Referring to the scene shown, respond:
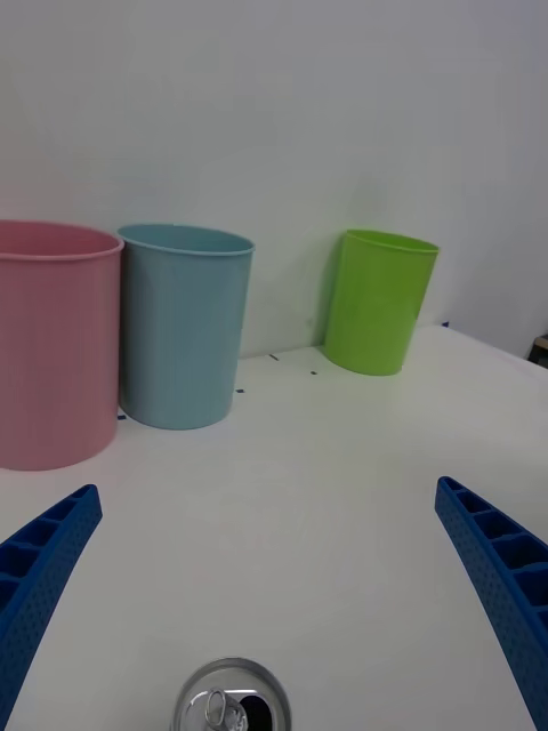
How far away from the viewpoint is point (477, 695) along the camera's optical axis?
0.313m

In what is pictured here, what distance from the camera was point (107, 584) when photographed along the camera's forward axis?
0.353 m

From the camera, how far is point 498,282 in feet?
3.866

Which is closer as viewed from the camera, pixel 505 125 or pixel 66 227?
pixel 66 227

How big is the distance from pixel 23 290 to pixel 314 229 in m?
0.495

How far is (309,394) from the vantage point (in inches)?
27.11

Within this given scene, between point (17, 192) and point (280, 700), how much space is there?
0.526 meters

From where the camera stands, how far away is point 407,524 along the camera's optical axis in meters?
0.456

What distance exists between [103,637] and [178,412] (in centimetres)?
26.9

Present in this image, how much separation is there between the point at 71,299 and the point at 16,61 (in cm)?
25.6

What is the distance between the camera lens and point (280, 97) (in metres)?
0.612

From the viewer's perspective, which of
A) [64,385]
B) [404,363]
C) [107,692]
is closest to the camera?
[107,692]

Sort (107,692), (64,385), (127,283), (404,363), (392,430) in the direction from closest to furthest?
1. (107,692)
2. (64,385)
3. (127,283)
4. (392,430)
5. (404,363)

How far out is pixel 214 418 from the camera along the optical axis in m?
0.578

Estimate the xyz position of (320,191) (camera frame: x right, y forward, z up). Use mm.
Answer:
(77, 720, 284)

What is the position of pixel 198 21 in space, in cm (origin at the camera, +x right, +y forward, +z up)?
(-8.6, 51.4, 40.1)

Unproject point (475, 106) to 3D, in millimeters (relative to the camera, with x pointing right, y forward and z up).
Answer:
(383, 837, 491)

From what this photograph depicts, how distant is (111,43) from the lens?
476 mm

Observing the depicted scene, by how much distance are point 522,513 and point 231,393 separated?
37.1 centimetres

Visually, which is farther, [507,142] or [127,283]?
[507,142]

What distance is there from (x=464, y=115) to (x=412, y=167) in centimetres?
14.9

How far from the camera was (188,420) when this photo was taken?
21.88 inches

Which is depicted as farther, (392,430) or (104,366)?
(392,430)
